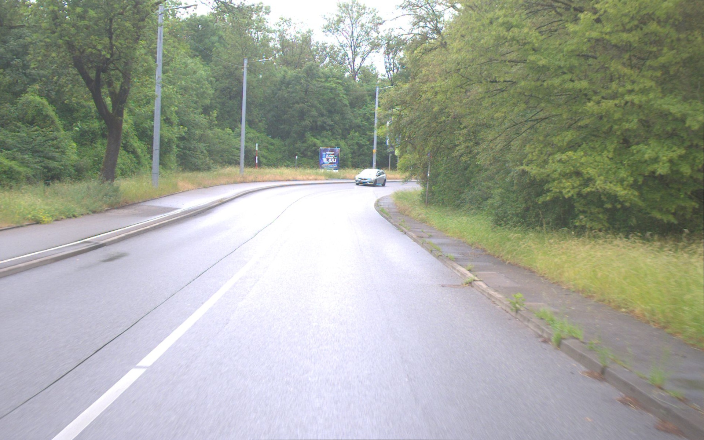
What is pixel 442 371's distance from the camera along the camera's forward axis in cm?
1097

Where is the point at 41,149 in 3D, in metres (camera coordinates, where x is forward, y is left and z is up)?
(57.22, 14.03, 3.01)

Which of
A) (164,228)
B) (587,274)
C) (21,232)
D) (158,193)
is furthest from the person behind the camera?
(158,193)

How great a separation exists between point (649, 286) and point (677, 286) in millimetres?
548

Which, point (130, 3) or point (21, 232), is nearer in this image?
point (21, 232)

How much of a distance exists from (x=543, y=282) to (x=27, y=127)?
43589mm

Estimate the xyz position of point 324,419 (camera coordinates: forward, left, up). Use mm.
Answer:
(8529, 173, -1373)

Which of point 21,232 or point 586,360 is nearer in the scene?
point 586,360

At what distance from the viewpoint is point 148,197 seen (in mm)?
52010

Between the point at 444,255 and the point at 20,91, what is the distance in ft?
141

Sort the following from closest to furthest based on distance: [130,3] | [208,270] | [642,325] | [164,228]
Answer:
[642,325], [208,270], [164,228], [130,3]

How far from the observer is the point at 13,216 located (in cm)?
3197

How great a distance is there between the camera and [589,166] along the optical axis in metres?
23.9

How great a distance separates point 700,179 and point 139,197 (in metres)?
29.4

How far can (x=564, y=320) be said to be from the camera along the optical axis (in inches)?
554

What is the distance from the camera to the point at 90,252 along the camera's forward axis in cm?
2562

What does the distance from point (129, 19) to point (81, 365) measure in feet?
116

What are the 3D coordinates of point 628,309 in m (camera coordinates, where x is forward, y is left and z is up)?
(16.00, -3.55, -1.19)

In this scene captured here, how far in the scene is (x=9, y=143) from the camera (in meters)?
57.3

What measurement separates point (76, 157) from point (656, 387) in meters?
52.2

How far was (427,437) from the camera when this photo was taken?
805 cm

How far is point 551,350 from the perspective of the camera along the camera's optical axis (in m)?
12.7

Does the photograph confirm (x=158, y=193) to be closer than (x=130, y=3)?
No
